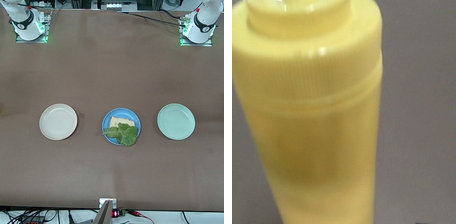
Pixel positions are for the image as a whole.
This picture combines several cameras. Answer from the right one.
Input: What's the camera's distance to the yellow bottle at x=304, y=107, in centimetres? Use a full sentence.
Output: From where the picture was taken, the yellow bottle at x=304, y=107 is about 10.3 centimetres away.
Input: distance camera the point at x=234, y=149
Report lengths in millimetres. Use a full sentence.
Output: The point at x=234, y=149 lies at roughly 283 millimetres from the camera.
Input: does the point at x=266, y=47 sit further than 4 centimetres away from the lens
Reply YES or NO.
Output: YES
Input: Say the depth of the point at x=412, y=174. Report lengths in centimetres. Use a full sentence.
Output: The distance between the lens and the point at x=412, y=174 is 25.5 centimetres.
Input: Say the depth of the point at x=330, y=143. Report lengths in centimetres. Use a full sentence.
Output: Seen from the camera, the point at x=330, y=143 lies at a depth of 12.0 centimetres.
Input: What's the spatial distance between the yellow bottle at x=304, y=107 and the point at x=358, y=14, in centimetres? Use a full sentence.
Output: Going straight from the yellow bottle at x=304, y=107 to the point at x=358, y=14 covers 3.6 centimetres.
